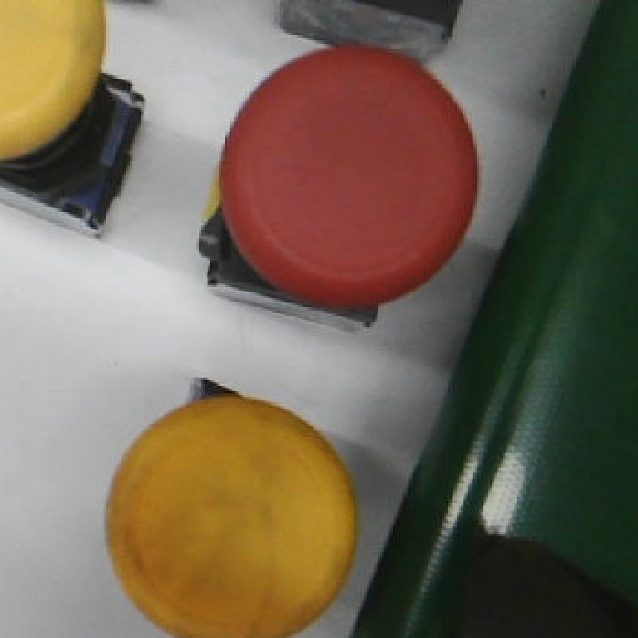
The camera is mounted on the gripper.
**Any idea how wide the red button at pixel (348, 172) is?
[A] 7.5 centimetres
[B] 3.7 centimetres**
B

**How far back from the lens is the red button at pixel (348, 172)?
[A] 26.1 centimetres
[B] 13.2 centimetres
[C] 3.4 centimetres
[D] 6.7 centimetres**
B

